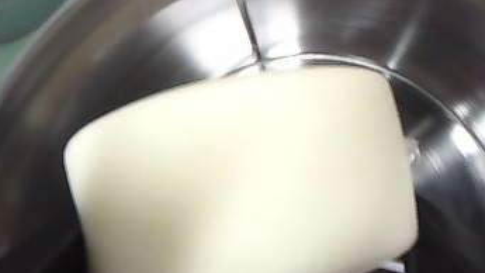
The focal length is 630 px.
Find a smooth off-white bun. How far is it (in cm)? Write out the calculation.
Location: (246, 216)
Edge pixels: (82, 225), (410, 159)
Size in pixels = √((410 - 82)² + (225 - 159)²) = 335 px
Actual size ≈ 5.9 cm
Depth = focal length × actual size / size in pixels = 630 × 5.9 / 335 = 11.1 cm
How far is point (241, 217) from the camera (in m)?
0.106
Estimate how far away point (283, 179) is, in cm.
10.6
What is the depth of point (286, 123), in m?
0.107
